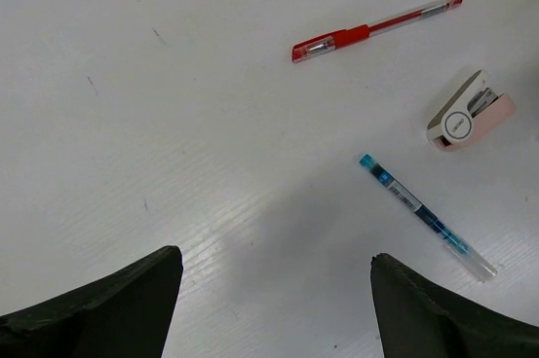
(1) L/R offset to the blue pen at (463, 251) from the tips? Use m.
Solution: Close to 0.145 metres to the right.
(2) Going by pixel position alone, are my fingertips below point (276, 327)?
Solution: No.
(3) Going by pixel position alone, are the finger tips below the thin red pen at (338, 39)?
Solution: Yes.
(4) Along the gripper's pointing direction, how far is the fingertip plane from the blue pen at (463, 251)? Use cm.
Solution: Estimated 9.2 centimetres.
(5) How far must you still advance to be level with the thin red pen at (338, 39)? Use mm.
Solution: I'd say 217 millimetres.
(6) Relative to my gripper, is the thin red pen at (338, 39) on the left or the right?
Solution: The answer is right.
